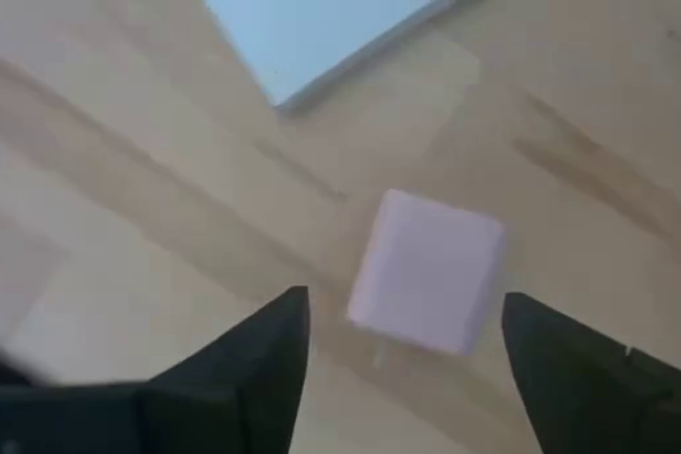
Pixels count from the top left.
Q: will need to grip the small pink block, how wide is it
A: About 1.6 inches, judging by the image.
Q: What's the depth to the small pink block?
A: I'd estimate 5.2 inches.
